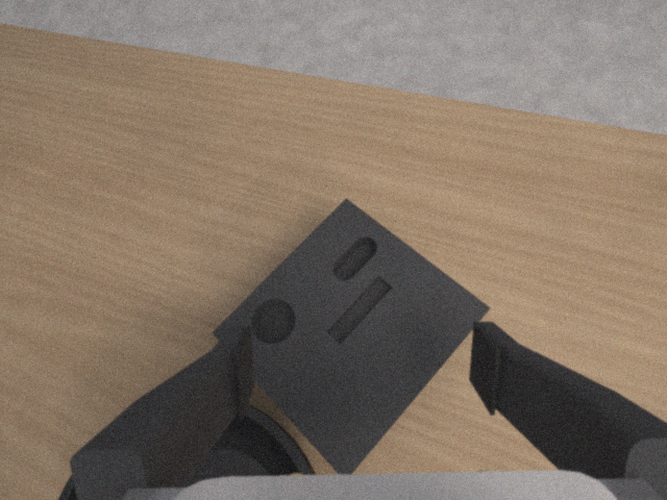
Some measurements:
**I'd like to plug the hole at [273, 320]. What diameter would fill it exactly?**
About 2 cm

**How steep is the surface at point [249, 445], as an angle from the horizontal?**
About 36 degrees

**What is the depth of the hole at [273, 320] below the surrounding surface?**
About 1 cm

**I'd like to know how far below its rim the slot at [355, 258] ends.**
About 1 cm

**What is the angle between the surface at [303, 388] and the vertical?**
About 90 degrees

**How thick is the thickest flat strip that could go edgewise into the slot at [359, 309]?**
About 1 cm

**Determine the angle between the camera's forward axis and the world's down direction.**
About 24 degrees

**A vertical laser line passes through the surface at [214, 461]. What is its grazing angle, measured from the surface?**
About 90 degrees

